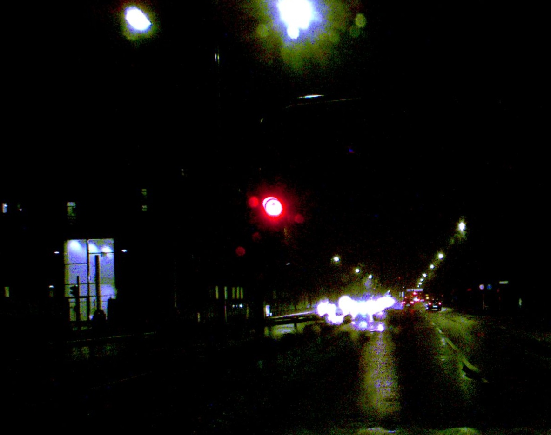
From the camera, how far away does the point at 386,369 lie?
9.34m

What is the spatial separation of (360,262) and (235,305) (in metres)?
25.0

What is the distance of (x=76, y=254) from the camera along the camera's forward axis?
107ft

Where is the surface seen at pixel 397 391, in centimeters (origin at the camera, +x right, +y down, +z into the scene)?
(195, 281, 702)

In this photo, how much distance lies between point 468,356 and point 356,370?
3414mm

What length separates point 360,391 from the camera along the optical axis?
7.33 metres

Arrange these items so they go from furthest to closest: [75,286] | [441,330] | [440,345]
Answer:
[75,286], [441,330], [440,345]

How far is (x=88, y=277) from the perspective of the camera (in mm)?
32435

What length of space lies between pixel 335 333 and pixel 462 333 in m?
5.63

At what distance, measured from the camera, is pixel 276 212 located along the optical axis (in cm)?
931

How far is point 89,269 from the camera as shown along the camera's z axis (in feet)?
107

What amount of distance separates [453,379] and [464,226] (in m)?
51.7

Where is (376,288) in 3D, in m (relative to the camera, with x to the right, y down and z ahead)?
(9.18, 6.28, 41.15)

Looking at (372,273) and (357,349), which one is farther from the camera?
(372,273)

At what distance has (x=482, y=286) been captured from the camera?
47726 millimetres

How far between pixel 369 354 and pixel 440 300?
147ft

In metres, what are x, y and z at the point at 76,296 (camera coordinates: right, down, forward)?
(-11.43, 4.87, 31.08)

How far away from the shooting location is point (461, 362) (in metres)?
9.67

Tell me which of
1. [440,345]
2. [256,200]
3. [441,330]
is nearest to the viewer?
[256,200]

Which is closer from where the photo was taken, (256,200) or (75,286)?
(256,200)

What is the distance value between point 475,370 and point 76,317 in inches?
1084

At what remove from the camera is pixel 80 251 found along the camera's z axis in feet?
107
